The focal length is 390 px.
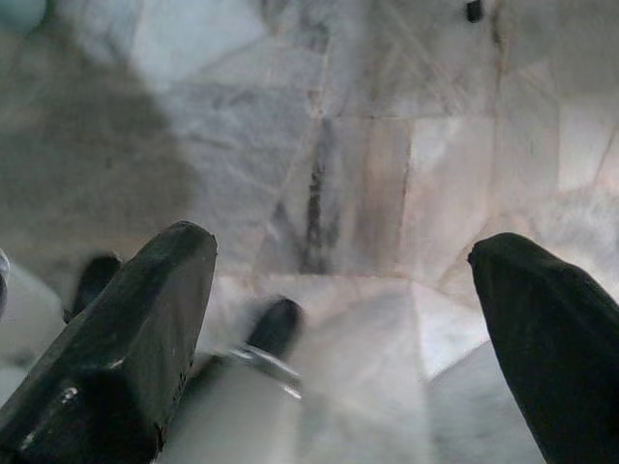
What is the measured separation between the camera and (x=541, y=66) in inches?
27.97

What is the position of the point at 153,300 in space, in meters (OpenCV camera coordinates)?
(-0.025, 0.012, 0.064)

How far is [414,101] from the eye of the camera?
677mm

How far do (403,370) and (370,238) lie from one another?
233 millimetres

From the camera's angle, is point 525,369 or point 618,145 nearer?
point 525,369

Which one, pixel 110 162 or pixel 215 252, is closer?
pixel 215 252

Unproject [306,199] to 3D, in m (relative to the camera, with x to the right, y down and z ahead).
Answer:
(-0.005, -0.049, 0.655)

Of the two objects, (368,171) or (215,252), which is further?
(368,171)

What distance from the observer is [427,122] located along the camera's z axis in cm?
67.9

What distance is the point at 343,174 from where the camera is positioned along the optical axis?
26.06 inches

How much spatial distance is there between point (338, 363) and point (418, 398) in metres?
0.153

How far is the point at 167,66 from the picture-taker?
63.7 centimetres

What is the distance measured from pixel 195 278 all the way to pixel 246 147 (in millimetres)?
585

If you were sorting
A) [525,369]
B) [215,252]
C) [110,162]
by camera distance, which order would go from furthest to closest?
[110,162] → [215,252] → [525,369]

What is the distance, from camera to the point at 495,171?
69.4 cm

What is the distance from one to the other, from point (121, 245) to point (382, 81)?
0.510 m

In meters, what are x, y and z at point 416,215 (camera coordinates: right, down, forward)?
(0.184, -0.024, 0.674)

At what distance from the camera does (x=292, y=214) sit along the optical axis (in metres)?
0.653

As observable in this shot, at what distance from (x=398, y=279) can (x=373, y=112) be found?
0.288m

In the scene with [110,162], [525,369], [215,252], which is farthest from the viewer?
[110,162]

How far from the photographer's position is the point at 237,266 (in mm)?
644

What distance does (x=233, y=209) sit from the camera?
64.3 cm

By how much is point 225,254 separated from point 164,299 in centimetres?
58.6
